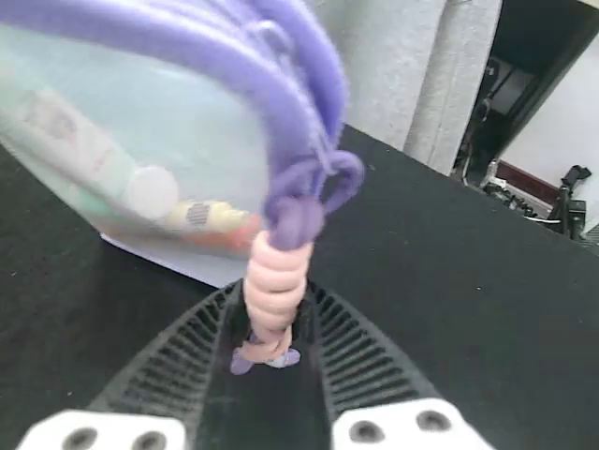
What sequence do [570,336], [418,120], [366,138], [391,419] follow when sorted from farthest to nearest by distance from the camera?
[418,120] → [366,138] → [570,336] → [391,419]

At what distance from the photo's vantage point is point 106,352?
0.227 metres

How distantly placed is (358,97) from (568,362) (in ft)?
1.379

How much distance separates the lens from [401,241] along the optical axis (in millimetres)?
334

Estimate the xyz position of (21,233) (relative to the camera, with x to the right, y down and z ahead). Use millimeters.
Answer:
(-181, 5, 268)

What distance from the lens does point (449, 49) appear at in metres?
0.545

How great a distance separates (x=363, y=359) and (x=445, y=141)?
0.553 meters

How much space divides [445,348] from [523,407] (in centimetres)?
5.5

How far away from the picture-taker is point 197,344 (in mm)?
100

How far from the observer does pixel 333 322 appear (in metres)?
0.107

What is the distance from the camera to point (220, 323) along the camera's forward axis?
0.351 feet

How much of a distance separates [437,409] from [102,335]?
8.21 inches

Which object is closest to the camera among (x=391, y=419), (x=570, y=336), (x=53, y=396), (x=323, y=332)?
(x=391, y=419)

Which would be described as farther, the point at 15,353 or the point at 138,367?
the point at 15,353

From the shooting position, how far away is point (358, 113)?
1.944 feet

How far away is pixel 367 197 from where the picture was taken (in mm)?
362

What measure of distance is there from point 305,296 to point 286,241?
0.019 meters

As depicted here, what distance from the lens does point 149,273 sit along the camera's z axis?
263 mm

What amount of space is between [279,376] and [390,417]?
0.171 m

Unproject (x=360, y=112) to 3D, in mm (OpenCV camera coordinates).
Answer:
(75, -157, 591)

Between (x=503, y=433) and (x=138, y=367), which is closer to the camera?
(x=138, y=367)

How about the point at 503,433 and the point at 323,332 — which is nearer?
the point at 323,332

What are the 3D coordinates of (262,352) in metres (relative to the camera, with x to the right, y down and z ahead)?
(-0.013, 0.038, 0.126)
